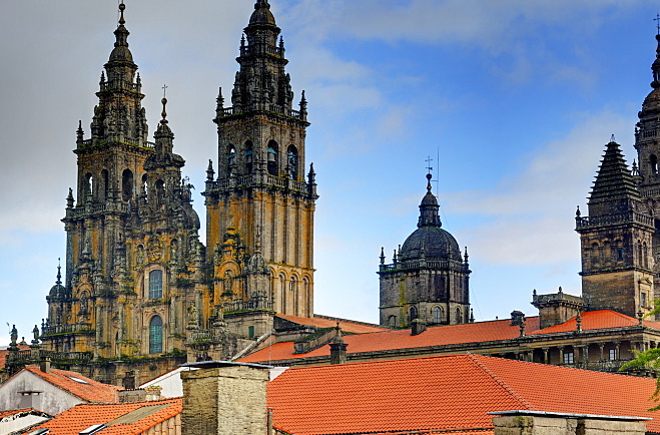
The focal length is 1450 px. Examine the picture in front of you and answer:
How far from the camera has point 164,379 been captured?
2893 inches

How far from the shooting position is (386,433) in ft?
150

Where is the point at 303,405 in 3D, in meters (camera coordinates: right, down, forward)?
(-0.92, 6.62, 50.98)

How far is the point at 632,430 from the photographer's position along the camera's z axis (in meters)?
34.7

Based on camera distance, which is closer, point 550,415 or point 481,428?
point 550,415

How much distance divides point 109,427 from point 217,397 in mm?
9064

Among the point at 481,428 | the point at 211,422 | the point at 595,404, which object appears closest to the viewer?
the point at 211,422

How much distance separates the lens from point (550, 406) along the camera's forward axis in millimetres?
50091

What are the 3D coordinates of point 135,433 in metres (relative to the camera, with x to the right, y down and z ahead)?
(-5.78, 6.43, 42.92)

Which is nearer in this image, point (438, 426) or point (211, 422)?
point (211, 422)

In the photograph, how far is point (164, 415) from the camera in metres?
44.6

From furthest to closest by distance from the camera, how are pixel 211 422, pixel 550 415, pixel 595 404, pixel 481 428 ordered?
1. pixel 595 404
2. pixel 481 428
3. pixel 211 422
4. pixel 550 415

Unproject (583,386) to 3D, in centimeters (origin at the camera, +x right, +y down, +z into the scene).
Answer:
(997, 665, 5732)

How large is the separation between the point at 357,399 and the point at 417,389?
2.12 meters

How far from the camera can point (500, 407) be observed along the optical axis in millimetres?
46997

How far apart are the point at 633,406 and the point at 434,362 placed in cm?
949

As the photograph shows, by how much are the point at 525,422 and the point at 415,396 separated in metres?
19.0

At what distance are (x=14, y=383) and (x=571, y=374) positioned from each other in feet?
81.9

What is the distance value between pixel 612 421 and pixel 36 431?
20.9 meters

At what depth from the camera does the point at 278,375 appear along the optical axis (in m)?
57.3

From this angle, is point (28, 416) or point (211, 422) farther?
point (28, 416)

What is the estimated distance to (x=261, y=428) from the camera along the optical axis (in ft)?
127

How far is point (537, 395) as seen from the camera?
5134cm
